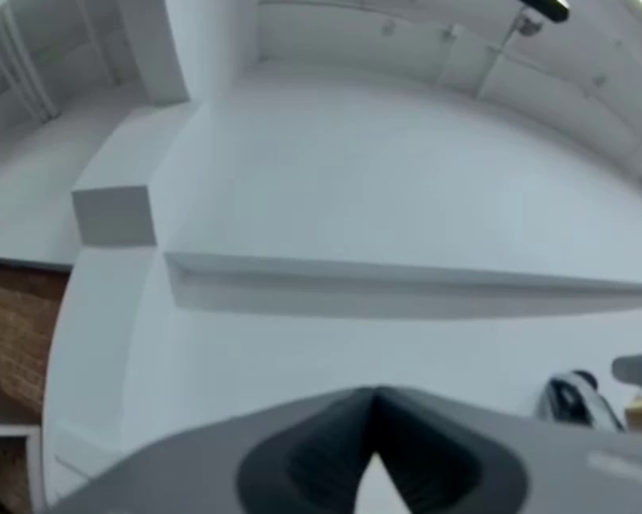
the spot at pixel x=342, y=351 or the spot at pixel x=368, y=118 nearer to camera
The spot at pixel x=342, y=351.
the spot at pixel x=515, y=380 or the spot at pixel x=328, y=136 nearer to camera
The spot at pixel x=515, y=380.
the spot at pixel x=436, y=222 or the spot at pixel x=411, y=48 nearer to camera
The spot at pixel x=436, y=222.
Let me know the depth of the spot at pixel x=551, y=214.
0.906 m.
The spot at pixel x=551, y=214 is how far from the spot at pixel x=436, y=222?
0.768 m.
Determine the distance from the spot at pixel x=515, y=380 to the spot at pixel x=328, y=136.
1.352 m.
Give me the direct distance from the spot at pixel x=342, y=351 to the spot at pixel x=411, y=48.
1.985 m.
